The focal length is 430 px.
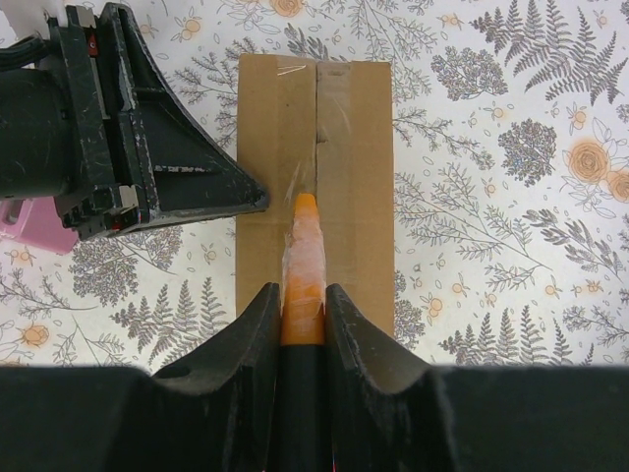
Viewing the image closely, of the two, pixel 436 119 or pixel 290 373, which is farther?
pixel 436 119

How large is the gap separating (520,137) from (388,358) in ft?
1.257

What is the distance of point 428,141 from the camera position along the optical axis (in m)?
0.392

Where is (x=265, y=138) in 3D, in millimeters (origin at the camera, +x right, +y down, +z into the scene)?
(-30, -59, 258)

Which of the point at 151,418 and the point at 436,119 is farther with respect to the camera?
the point at 436,119

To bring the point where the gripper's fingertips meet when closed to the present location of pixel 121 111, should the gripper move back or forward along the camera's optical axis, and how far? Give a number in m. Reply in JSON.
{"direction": "forward", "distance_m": 0.038}

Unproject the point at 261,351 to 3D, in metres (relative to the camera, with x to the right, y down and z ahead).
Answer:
(-0.011, 0.024, 0.088)

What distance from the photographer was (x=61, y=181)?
186 millimetres

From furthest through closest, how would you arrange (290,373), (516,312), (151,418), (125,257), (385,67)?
(516,312), (125,257), (385,67), (290,373), (151,418)

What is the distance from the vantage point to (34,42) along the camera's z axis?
0.177 meters

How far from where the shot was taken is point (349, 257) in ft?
0.842

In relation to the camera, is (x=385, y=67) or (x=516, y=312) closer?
(x=385, y=67)

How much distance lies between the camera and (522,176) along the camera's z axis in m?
0.398

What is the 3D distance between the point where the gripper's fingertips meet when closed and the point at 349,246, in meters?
0.112

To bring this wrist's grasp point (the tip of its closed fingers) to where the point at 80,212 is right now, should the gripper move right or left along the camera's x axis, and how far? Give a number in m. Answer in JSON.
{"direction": "left", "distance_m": 0.103}

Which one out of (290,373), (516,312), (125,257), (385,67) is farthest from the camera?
(516,312)

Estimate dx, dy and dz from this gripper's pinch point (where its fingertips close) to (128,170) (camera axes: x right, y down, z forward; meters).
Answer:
(-0.078, -0.049, 0.036)

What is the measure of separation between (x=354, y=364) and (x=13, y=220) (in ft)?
1.021

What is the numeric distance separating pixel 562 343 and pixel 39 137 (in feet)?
1.405

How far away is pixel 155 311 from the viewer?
0.359 m

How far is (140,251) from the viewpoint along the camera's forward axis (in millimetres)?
362

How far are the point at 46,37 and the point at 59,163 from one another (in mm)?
63

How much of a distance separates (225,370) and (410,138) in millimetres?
351

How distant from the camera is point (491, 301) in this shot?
1.270ft

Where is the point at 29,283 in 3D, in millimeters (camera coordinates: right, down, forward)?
(-242, 41, 352)

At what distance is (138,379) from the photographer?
0.032m

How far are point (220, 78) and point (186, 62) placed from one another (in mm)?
34
